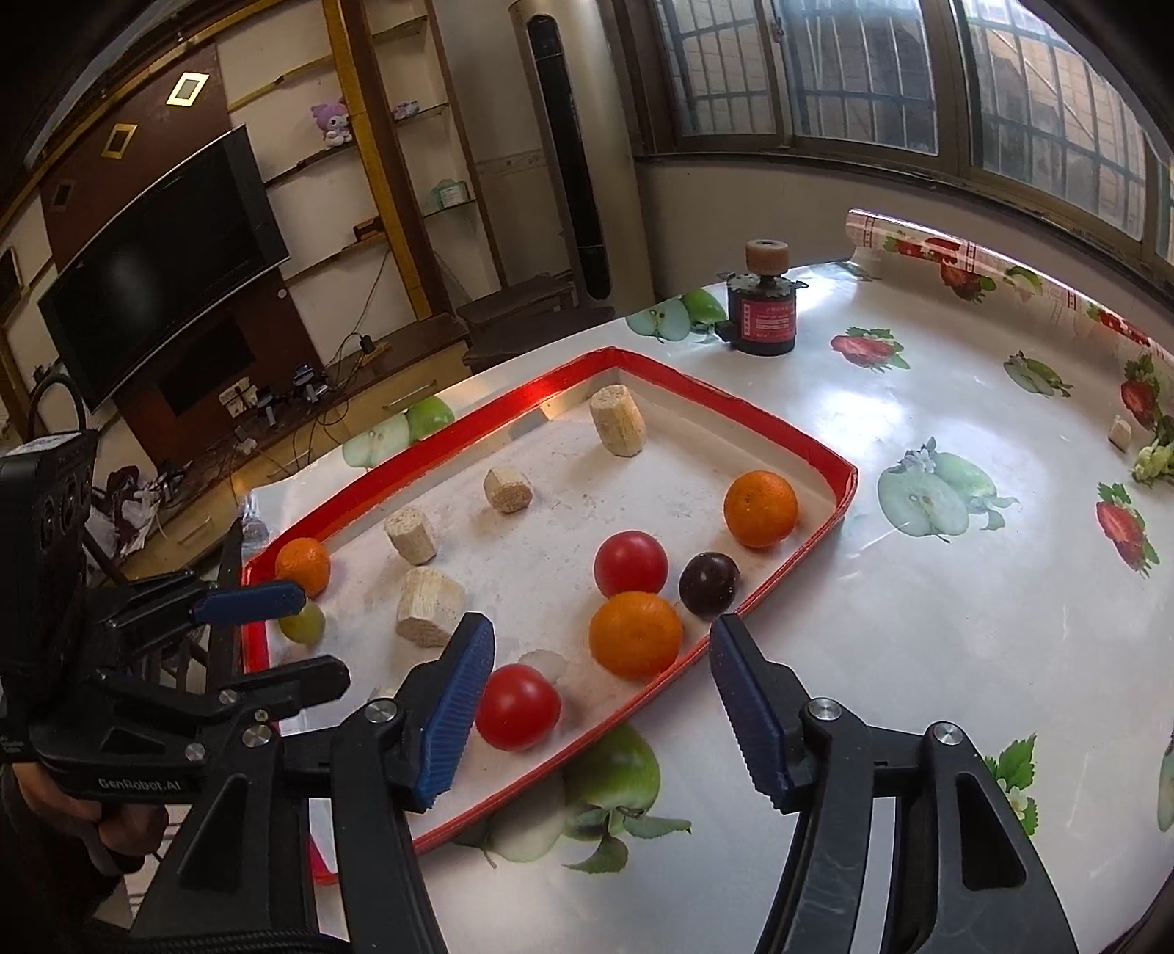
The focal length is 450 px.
### Sweeping a sheet leftward across the whole view, which ends up covered first: the orange located at <637, 634> or the chunk located at <430, 610>?
the orange

### If you numbered the chunk located at <430, 610> and the orange located at <637, 634> from right to left, which would get number 1: the chunk located at <430, 610> or the orange located at <637, 634>?
the orange

